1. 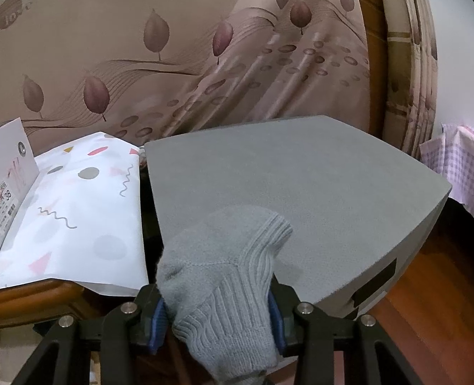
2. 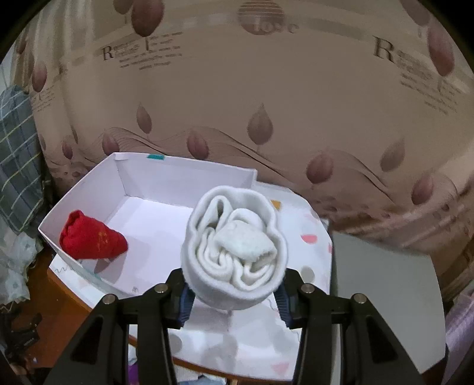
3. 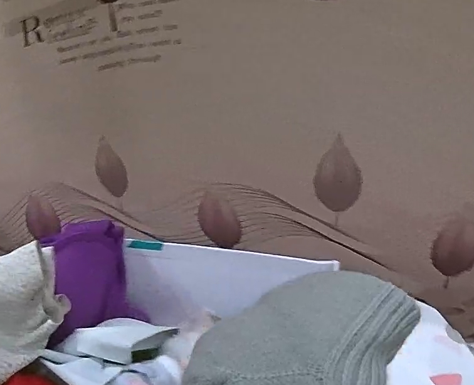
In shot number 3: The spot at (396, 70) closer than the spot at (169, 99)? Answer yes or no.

Yes.

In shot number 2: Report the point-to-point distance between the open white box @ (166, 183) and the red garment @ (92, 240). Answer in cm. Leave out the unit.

18.3

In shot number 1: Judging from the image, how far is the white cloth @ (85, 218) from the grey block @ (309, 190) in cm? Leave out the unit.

24.1

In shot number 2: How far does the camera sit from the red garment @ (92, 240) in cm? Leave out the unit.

18.7

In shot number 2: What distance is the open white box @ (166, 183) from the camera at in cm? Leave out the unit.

33.6

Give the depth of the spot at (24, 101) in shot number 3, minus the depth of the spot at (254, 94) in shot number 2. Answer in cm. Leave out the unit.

18.5

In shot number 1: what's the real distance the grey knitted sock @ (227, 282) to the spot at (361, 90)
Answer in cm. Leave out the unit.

67.6

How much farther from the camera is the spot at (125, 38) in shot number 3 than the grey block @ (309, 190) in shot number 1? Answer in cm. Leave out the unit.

16.2

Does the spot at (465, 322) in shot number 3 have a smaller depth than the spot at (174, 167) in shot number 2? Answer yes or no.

No.

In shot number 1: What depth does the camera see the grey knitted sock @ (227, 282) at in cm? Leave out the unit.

8.2

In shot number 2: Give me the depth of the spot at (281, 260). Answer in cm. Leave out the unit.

7.7

